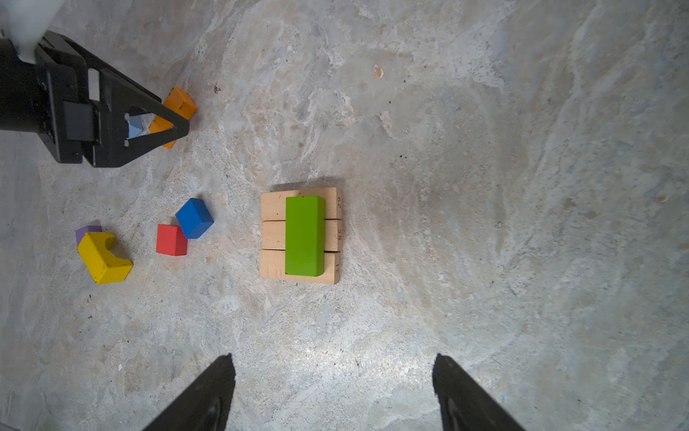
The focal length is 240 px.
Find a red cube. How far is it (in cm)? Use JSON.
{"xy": [170, 246], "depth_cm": 26.6}
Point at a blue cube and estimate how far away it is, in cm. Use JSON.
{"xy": [195, 219], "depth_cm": 25.4}
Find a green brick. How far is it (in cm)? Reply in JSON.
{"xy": [305, 223], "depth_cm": 19.4}
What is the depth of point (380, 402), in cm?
20.2
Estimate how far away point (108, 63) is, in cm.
32.7
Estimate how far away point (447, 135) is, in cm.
18.6
